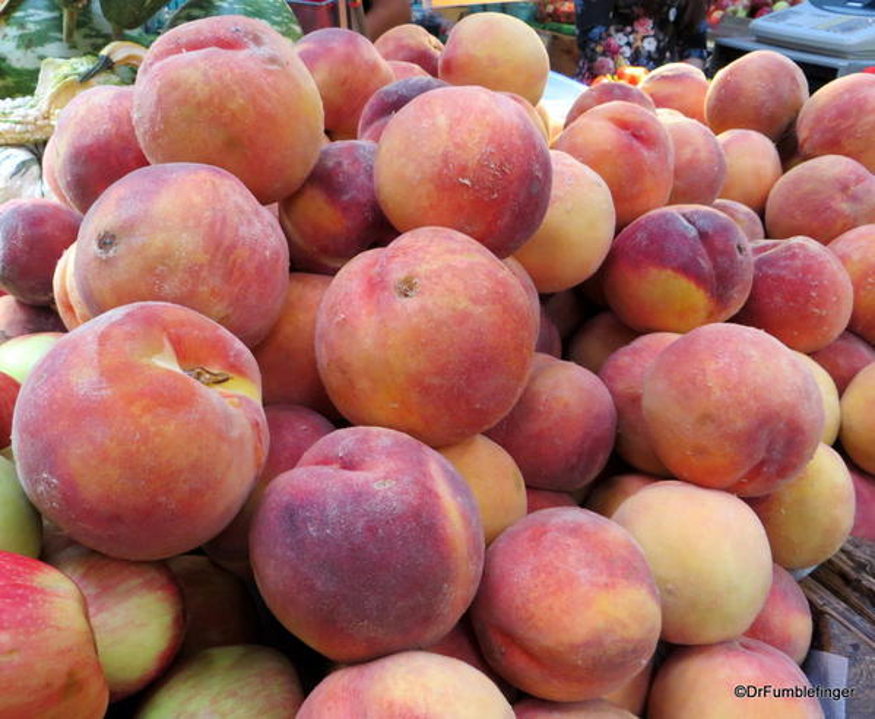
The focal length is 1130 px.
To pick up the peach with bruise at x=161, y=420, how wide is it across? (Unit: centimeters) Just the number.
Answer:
7.6
